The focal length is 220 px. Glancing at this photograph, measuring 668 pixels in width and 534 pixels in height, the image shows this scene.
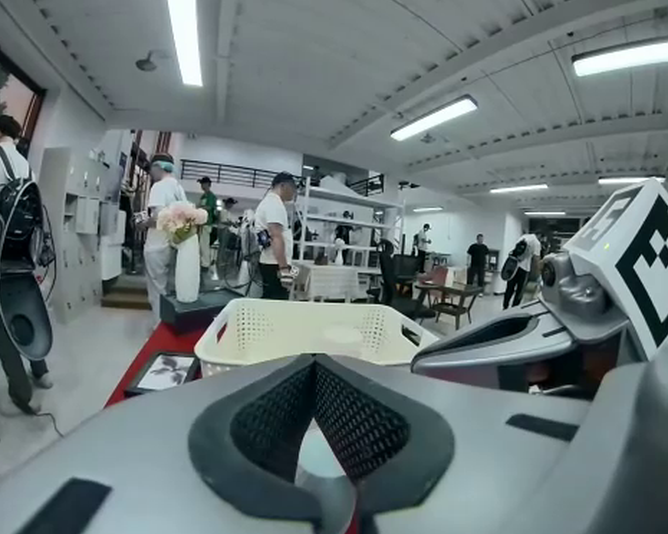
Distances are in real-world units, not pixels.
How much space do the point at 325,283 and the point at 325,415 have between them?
227.9 cm

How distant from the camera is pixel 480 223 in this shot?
4.79 m

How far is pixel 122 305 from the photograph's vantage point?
198.0 cm

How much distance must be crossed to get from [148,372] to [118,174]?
140.93 inches

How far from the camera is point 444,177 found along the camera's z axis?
445.3 centimetres

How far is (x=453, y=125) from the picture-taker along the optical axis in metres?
2.53

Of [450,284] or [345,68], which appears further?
[450,284]

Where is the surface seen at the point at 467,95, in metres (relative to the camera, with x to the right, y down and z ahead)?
(1.307, -1.570, 1.544)

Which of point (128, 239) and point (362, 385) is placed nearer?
point (362, 385)

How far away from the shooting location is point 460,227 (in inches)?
192.06

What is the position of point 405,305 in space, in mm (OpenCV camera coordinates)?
(729, 390, 2176)

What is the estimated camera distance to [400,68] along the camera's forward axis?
1637 mm

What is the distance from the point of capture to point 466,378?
0.12 m

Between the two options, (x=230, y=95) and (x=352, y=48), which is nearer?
(x=352, y=48)

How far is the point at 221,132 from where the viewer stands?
2.73m

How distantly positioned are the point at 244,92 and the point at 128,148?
2.79m

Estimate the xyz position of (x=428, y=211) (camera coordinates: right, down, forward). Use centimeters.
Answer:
(230.2, -129.9, 497.6)

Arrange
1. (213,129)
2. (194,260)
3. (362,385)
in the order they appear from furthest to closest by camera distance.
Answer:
(213,129), (194,260), (362,385)

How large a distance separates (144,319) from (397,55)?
149.93 inches

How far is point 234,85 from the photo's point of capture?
6.242 feet

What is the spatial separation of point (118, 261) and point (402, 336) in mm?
3804

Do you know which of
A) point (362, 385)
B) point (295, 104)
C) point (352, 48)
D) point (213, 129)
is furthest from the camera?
point (213, 129)

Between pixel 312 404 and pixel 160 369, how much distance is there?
1.355 feet
